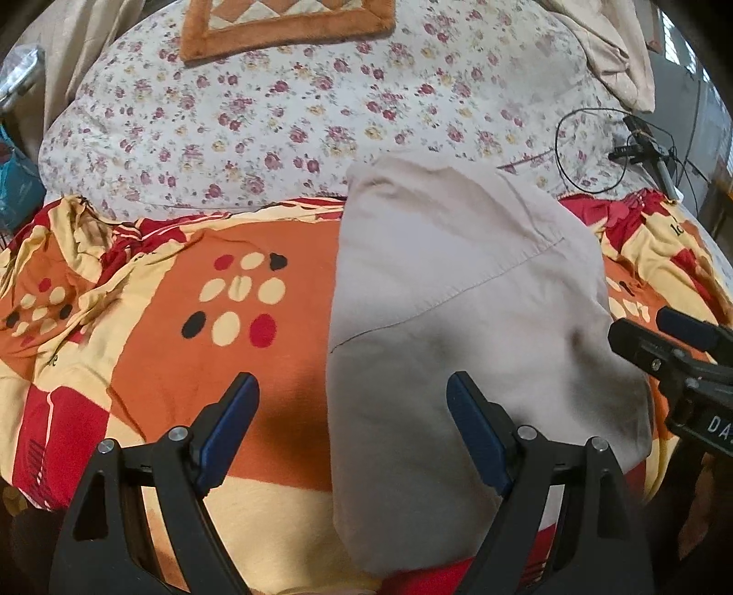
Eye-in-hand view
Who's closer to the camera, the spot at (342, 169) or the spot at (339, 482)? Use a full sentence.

Looking at the spot at (342, 169) and the spot at (339, 482), the camera sits closer to the spot at (339, 482).

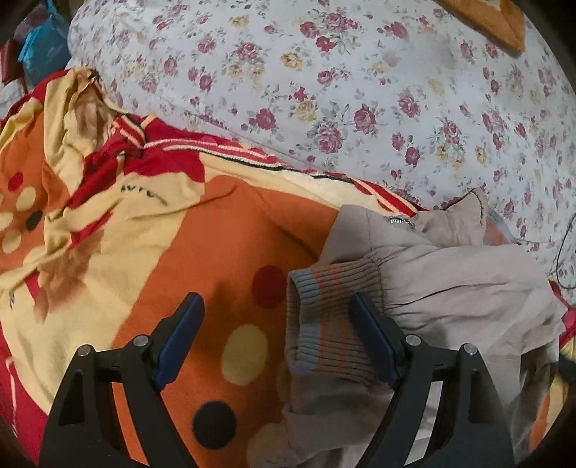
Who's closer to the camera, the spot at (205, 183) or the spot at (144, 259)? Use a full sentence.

Looking at the spot at (205, 183) and the spot at (144, 259), the camera sits closer to the spot at (144, 259).

